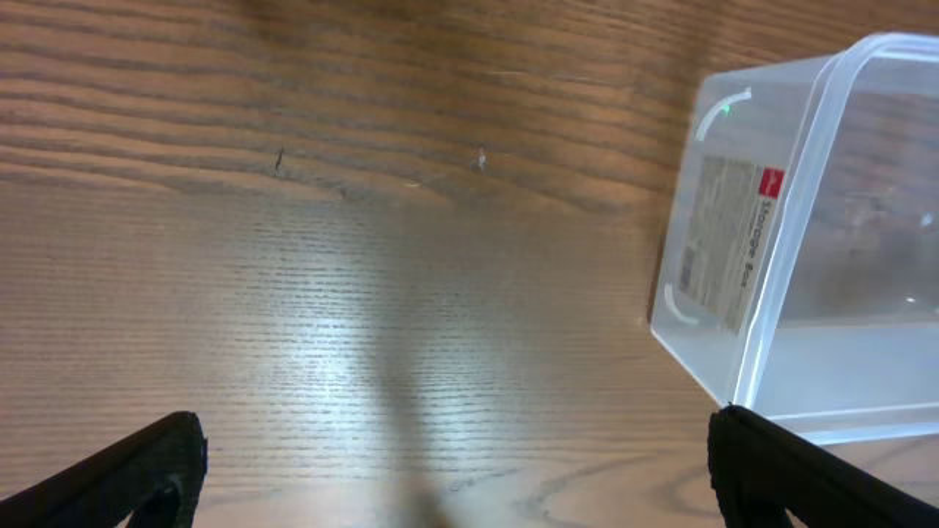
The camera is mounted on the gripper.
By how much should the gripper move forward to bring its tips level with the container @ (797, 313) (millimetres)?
224
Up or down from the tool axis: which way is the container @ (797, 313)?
down
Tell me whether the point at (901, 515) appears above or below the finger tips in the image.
below
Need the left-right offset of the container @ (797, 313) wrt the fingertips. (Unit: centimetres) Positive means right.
+23.6
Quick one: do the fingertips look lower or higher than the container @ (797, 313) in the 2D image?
lower
